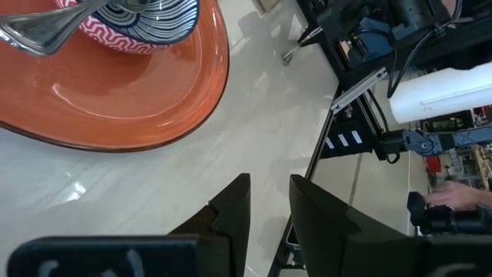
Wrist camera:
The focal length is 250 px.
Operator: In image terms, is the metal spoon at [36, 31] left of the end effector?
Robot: yep
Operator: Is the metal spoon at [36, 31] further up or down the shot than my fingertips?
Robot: The metal spoon at [36, 31] is further up in the shot.
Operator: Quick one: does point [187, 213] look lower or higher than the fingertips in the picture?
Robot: Point [187, 213] is lower in the picture.
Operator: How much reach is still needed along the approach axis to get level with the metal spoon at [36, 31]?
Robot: The approach depth from the fingertips to the metal spoon at [36, 31] is about 0.031 meters.
